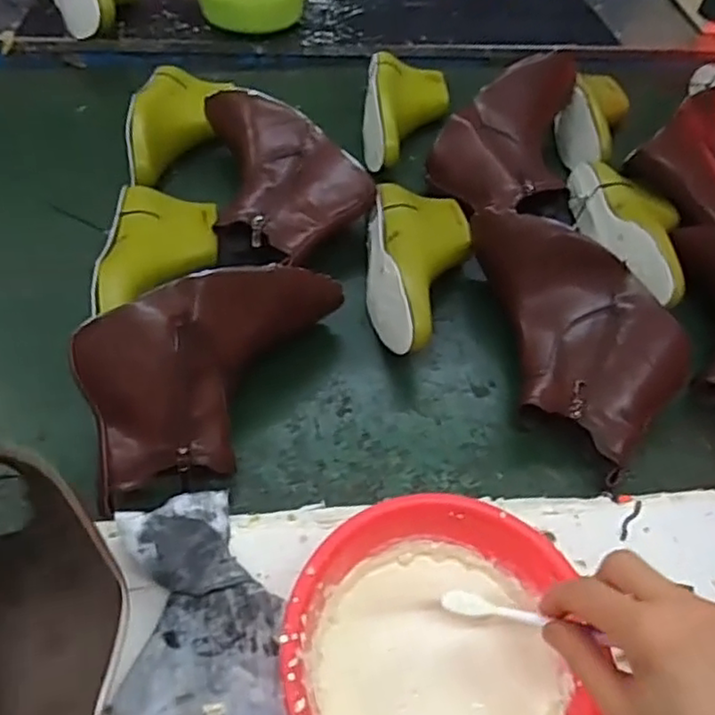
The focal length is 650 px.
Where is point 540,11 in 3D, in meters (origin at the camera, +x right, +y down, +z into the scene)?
(0.310, -0.587, 1.098)

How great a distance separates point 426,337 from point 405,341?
0.069 ft

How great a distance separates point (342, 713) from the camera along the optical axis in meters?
0.411

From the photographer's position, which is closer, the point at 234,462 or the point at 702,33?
the point at 234,462

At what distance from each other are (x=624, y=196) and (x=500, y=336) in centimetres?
23.5

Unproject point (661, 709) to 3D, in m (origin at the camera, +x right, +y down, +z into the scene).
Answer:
(0.139, 0.161, 0.296)

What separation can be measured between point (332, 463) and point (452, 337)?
195mm

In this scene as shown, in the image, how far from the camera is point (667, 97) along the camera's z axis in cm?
101.7

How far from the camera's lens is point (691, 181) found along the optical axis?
2.573 feet

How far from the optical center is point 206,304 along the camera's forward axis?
52.9 centimetres

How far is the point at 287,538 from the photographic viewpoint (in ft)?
1.609

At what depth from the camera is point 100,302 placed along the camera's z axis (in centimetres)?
57.7

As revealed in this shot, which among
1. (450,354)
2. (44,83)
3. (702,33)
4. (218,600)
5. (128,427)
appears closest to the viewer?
(218,600)

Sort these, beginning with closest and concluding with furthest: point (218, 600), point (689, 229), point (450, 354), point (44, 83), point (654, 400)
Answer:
1. point (218, 600)
2. point (654, 400)
3. point (450, 354)
4. point (689, 229)
5. point (44, 83)

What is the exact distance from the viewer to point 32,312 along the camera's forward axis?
64.8 centimetres

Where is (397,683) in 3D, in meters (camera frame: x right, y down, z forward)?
(0.026, 0.213, 0.423)

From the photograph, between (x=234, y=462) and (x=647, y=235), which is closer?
(x=234, y=462)

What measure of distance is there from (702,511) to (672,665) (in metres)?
0.256

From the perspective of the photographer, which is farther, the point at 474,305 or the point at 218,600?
the point at 474,305

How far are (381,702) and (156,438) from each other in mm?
252

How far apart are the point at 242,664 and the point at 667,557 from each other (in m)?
0.330

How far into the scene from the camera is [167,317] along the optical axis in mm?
512

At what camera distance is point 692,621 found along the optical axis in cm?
31.2
